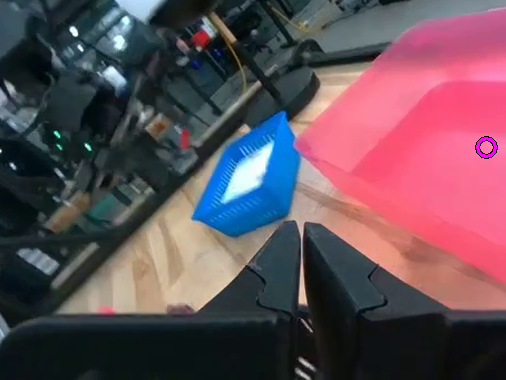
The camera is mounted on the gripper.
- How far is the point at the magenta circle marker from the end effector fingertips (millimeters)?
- 245 mm
